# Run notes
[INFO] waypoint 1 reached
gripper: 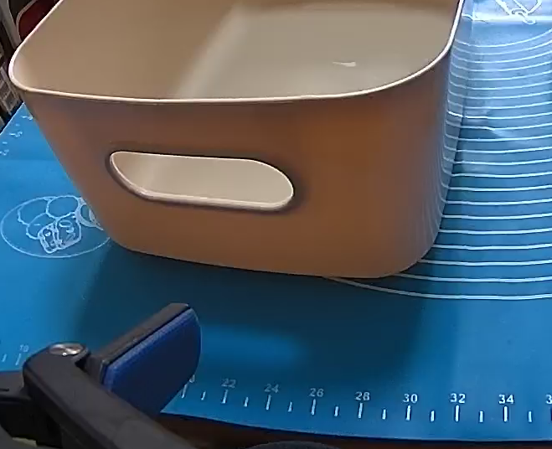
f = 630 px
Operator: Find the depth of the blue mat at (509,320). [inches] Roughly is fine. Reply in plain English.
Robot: 10 inches or so.
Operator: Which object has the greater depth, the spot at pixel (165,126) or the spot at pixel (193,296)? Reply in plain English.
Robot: The spot at pixel (193,296).
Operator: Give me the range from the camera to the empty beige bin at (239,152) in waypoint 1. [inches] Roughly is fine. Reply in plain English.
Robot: Somewhere near 9 inches.
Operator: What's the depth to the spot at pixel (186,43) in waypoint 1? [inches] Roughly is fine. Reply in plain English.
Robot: The camera is 16 inches from the spot at pixel (186,43) in waypoint 1.
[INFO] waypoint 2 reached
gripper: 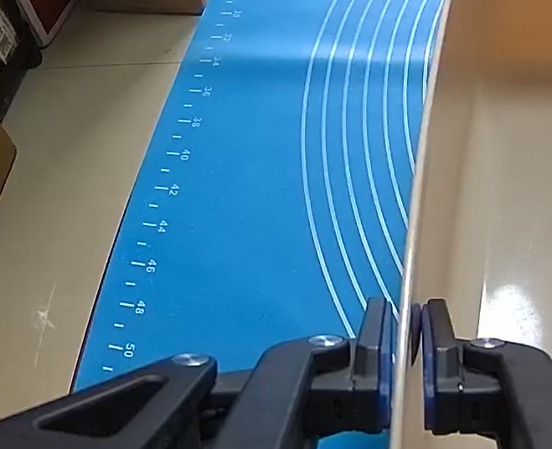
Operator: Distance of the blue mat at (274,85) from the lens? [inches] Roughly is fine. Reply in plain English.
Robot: Looks like 12 inches.
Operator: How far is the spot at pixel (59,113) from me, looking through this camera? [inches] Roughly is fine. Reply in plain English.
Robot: Roughly 38 inches.
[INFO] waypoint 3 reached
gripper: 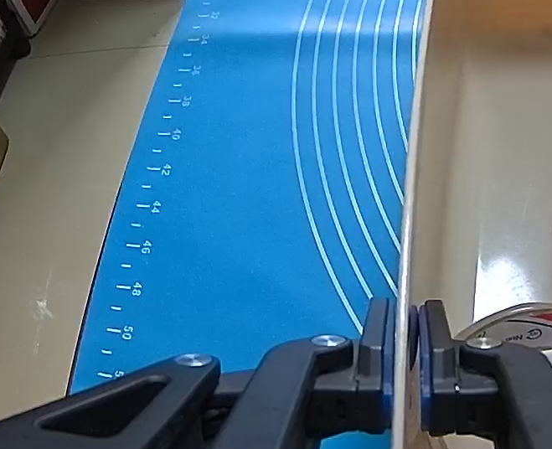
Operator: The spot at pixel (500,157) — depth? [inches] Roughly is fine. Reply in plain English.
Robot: Estimated at 10 inches.
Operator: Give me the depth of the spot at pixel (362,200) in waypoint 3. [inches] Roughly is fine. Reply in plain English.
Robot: I'd say 10 inches.
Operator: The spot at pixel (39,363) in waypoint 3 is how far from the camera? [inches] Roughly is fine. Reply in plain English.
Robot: Looks like 30 inches.
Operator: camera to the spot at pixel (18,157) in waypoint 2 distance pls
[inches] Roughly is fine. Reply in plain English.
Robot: Its depth is about 37 inches.
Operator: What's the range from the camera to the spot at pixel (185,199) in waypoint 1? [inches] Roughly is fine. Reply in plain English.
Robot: It's 11 inches away.
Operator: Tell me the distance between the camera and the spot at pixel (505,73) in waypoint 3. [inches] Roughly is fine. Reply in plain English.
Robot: Close to 11 inches.
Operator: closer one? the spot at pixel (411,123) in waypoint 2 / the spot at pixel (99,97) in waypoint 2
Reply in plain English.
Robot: The spot at pixel (411,123) in waypoint 2, by the look of it.
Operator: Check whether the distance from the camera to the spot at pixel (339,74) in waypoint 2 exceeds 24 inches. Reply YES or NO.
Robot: NO
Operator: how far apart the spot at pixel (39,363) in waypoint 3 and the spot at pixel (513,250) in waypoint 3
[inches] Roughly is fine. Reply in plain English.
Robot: They're about 27 inches apart.
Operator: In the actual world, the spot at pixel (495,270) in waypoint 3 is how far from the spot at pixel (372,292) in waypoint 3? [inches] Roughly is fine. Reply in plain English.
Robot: My estimate is 2 inches.
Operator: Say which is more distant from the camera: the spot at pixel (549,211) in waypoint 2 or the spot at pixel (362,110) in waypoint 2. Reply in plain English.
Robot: That would be the spot at pixel (362,110) in waypoint 2.
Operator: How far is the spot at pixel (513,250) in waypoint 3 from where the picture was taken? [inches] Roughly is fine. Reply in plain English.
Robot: It's roughly 9 inches from the lens.
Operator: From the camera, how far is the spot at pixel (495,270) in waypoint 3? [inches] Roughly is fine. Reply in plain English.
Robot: 9 inches.
